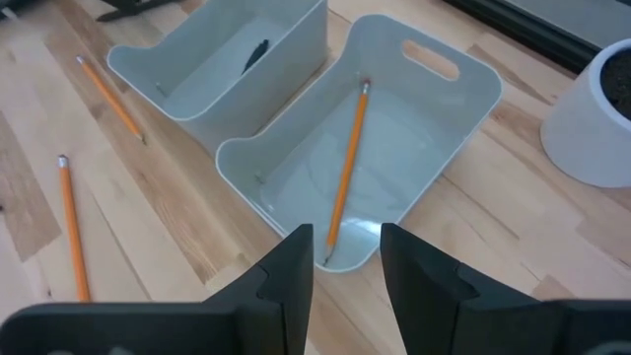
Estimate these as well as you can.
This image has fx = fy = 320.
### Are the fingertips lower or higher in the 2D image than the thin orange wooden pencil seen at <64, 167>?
lower

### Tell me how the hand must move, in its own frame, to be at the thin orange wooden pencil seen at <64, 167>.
left: 0.292 m, down: 0.055 m, forward: 0.240 m

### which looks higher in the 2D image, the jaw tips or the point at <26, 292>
the jaw tips

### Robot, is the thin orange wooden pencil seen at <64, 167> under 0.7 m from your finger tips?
yes

